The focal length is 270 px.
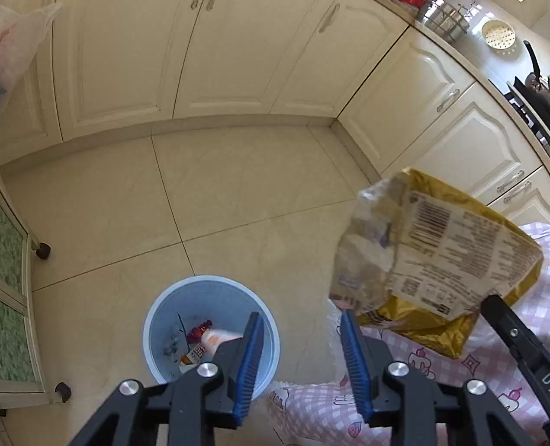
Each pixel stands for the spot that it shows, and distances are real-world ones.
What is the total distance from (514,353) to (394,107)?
119.4cm

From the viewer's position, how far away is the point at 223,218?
0.86 metres

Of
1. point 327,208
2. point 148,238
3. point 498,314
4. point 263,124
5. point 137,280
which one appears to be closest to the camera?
point 498,314

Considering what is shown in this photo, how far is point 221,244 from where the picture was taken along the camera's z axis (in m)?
0.81

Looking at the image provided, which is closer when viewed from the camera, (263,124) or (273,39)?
(273,39)

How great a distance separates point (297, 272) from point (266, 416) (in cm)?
46.3

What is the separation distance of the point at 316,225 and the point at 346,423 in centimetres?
76.1

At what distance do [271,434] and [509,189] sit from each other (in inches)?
44.69

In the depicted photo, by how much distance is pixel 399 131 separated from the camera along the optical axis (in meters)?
1.06

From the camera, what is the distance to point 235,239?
83.7 cm

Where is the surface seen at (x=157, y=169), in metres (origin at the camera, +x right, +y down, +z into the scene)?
(-0.412, -0.195, 0.860)

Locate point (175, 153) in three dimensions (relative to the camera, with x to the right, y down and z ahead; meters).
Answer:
(-0.369, -0.263, 0.922)

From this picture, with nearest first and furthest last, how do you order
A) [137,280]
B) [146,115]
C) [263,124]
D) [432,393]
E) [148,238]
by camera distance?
[432,393] < [137,280] < [148,238] < [146,115] < [263,124]

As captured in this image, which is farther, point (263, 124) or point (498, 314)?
point (263, 124)

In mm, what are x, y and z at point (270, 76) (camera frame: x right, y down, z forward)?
(-30, -570, 925)

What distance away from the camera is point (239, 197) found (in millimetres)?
924

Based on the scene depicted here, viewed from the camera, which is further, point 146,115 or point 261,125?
point 261,125

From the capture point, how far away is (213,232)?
821mm

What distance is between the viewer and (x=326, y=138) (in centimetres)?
132.4

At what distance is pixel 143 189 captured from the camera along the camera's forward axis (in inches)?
31.57

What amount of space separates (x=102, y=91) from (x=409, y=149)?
3.947 feet

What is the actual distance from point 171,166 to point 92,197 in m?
0.30

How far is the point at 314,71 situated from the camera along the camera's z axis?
3.207ft
